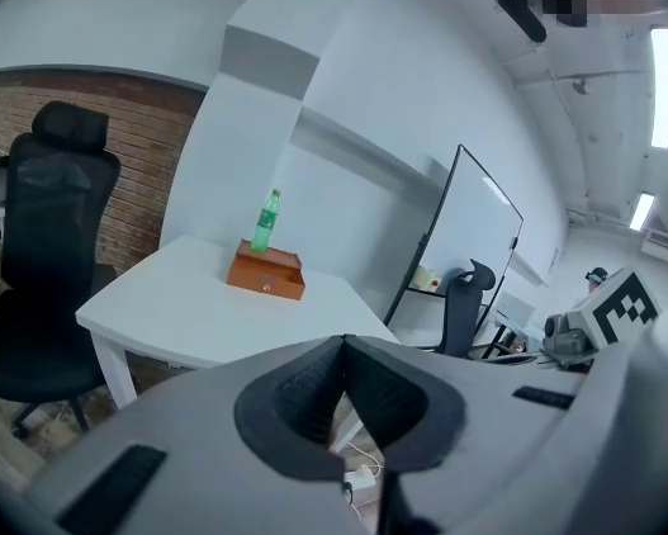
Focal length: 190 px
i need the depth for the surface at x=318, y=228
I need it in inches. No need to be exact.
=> I'd estimate 42 inches.
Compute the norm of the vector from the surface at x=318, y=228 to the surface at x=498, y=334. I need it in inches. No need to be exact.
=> Straight line: 102 inches.
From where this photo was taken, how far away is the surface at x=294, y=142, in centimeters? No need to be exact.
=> The surface at x=294, y=142 sits about 85 centimeters away.
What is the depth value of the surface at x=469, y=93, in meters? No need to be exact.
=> The depth is 0.86 meters.
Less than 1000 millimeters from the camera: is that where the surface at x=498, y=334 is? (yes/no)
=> No
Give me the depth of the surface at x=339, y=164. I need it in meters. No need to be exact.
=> It's 0.96 meters away.
